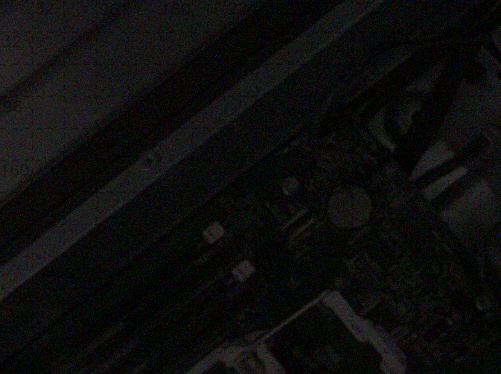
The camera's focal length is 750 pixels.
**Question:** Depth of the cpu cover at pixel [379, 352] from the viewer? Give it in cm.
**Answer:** 32.7

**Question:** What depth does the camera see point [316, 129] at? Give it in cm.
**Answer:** 31.4

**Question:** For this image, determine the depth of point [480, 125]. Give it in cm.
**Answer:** 35.8

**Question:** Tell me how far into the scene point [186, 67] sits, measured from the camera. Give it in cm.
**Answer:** 19.3

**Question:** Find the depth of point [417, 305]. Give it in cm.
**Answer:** 33.0

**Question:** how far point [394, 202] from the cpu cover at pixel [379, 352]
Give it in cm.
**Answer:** 6.7

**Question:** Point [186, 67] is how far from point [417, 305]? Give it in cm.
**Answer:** 18.4

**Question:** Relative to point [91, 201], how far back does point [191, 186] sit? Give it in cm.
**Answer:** 10.8

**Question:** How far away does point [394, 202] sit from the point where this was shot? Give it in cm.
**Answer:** 33.7

